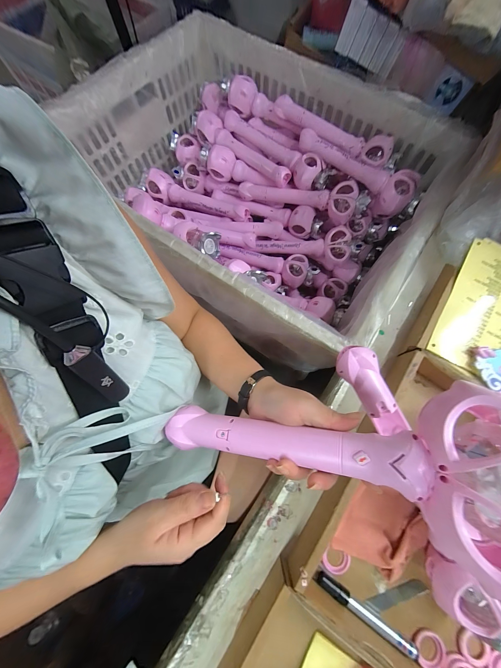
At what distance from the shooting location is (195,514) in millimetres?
222

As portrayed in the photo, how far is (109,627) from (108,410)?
88.3 cm

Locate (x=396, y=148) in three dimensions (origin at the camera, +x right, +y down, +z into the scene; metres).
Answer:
(0.383, -0.482, 0.601)

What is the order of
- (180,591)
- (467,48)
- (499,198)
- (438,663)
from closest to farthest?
(438,663) → (499,198) → (467,48) → (180,591)

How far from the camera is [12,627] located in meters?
0.248

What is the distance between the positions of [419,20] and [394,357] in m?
0.670

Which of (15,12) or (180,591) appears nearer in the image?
(180,591)

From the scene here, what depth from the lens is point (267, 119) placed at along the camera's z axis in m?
0.683

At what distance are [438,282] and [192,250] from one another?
1.457 ft

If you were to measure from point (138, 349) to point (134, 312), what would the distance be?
0.035 meters

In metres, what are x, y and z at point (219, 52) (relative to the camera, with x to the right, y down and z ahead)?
(-0.084, -0.780, 0.666)

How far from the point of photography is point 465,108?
1.906 feet

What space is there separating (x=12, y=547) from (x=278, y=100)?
0.917m

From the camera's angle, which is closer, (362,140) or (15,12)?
(362,140)

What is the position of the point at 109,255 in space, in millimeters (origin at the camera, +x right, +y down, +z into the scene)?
(-96, -54, 168)

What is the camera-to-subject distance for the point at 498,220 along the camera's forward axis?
0.370 metres

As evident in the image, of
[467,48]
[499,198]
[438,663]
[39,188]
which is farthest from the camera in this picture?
[467,48]

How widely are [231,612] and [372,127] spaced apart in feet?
3.297

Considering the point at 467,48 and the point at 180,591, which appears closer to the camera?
the point at 467,48

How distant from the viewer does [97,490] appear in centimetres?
23.0

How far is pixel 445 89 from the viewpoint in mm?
557

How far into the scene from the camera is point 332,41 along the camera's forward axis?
614mm

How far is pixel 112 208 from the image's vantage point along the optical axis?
153mm
